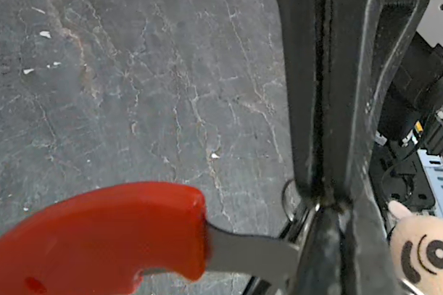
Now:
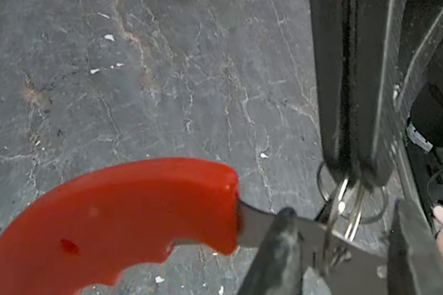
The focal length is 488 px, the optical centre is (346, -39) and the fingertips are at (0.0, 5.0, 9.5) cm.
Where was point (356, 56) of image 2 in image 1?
[329, 79]
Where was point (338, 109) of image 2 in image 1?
[311, 134]
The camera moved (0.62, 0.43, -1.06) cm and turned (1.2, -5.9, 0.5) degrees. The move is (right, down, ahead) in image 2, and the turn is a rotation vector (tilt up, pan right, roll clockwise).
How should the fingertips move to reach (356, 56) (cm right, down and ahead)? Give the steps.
Same point in image 1: (329, 79)
Lens distortion: small
With the camera's turn undone = (329, 79) rotated by (-1.2, 5.9, -0.5) degrees = (380, 90)
Shift in y = 90 - 56 = 34 px
Pixels from centre = 90 - (-39) = 129 px
Depth = (focal length · move down - pixels from centre · move ahead) / shift = (488 · 0.43 - 129 · (-1.06)) / 34 = (209.84 - (-136.74)) / 34 = 346.58 / 34 = 10.2 cm
Right of the camera = (x - centre x) · depth / focal length = (356 - 346) · 10.2 / 488 = 0.2 cm
Down from the camera = (y - centre y) · depth / focal length = (56 - (-39)) · 10.2 / 488 = 2.0 cm
Offset = (right, down, depth) - fingertips = (0.2, 2.0, 10.2) - (0.0, 5.0, 9.5) = (0.2, -3.0, 0.7) cm
Between the fingers? no
